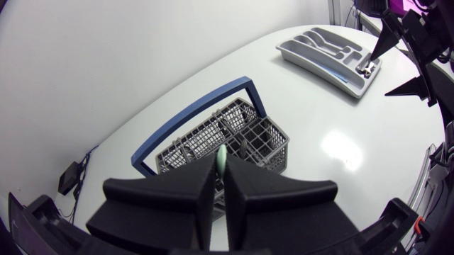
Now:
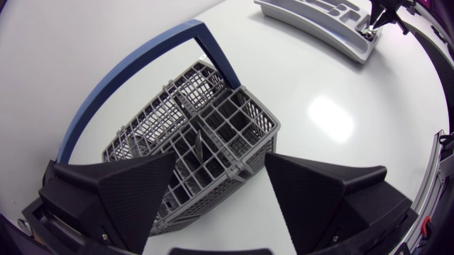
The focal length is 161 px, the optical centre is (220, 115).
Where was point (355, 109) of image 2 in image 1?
[349, 134]
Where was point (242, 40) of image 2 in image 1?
[265, 81]
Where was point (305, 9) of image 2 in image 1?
[316, 54]
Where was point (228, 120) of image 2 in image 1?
[259, 136]
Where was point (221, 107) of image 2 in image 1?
[254, 128]
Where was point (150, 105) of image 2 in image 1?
[203, 124]
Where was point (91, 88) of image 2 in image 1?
[129, 106]
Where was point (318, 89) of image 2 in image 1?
[321, 121]
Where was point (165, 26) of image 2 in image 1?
[200, 62]
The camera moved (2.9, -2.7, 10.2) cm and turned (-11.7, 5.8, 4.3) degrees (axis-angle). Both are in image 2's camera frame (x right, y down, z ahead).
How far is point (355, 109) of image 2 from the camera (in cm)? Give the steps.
Match in image 1: (349, 134)
Lens distortion: too large to triangulate
Depth by eye ≈ 22.2 cm
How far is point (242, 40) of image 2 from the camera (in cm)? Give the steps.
Match in image 1: (265, 81)
Lens distortion: too large to triangulate
Depth by eye ≈ 39.5 cm
